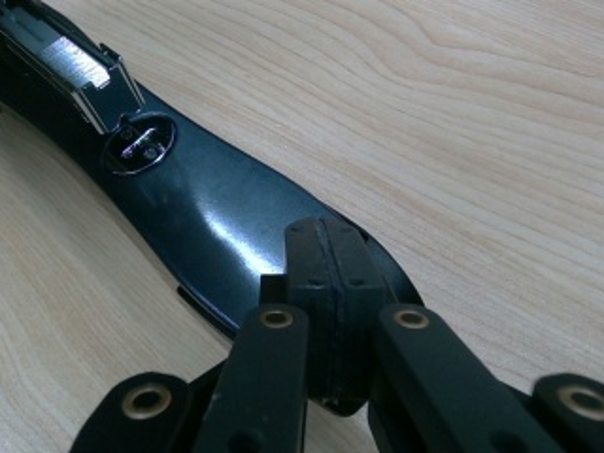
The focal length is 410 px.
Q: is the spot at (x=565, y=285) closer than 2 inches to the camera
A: no
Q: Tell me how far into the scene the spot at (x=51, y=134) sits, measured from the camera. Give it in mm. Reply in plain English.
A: The distance between the lens and the spot at (x=51, y=134) is 150 millimetres.
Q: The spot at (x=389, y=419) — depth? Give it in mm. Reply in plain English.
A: From the lens, the spot at (x=389, y=419) is about 66 millimetres away.
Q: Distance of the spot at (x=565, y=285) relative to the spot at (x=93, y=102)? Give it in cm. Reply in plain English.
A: The Euclidean distance from the spot at (x=93, y=102) to the spot at (x=565, y=285) measures 15.4 centimetres.
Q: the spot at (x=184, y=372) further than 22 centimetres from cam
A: no
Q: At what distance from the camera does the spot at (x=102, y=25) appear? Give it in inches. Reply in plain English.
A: The distance from the camera to the spot at (x=102, y=25) is 8.0 inches.
